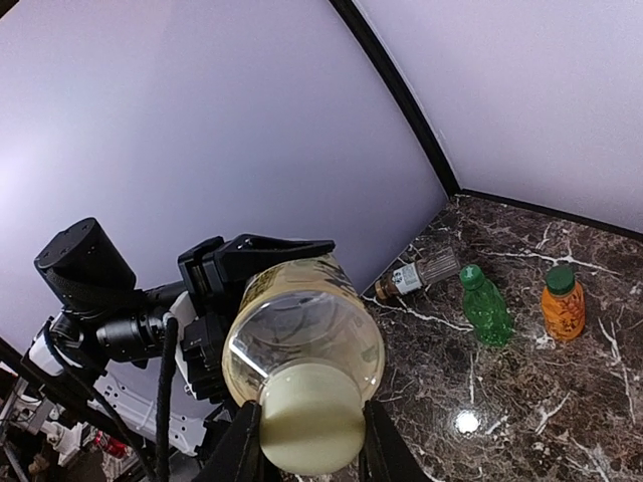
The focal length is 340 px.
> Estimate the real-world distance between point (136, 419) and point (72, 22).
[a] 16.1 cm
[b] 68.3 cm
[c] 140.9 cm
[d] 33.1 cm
b
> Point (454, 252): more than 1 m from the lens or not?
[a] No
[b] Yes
a
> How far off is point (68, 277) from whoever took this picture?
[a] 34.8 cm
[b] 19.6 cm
b
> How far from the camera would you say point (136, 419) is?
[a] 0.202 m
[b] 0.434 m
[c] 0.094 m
b
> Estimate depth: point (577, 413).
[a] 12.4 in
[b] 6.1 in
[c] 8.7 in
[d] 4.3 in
a
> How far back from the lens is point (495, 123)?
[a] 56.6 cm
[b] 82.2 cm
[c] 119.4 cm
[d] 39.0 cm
a
